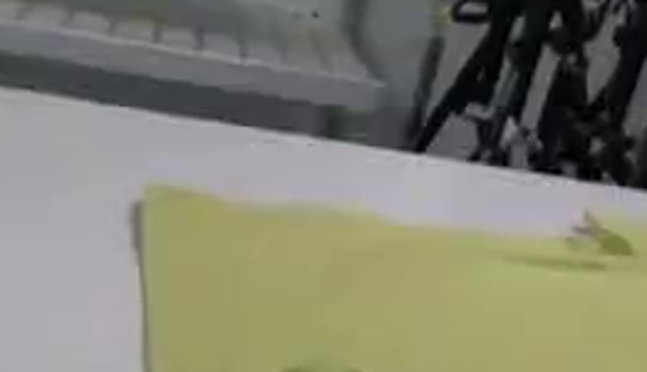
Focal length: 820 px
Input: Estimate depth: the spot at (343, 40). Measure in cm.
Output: 127.1
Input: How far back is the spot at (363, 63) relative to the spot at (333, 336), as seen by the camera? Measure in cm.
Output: 83.3
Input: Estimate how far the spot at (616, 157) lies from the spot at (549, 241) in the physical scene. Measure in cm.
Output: 87.1
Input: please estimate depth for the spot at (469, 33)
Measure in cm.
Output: 141.7
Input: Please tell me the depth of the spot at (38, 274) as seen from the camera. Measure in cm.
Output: 34.8
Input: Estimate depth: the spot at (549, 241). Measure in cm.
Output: 51.8
